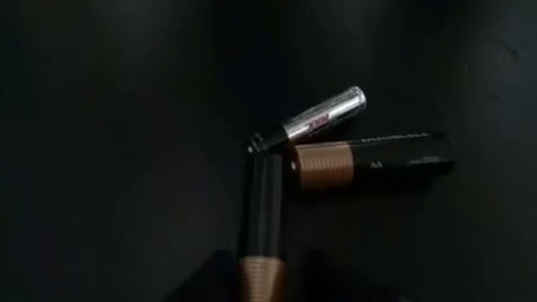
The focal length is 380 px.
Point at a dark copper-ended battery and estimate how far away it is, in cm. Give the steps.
Position in the image: (390, 159)
Edges: (291, 169), (450, 153)
Apparent span = sqrt((450 - 291)^2 + (169 - 153)^2) = 160 px
True span ≈ 4.9 cm
Depth = focal length * true span / apparent span = 380 * 4.9 / 160 = 11.6 cm
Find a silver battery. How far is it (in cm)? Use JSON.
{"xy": [344, 106], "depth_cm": 12.0}
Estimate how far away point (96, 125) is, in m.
0.124
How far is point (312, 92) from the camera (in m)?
0.128
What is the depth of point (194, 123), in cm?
12.4
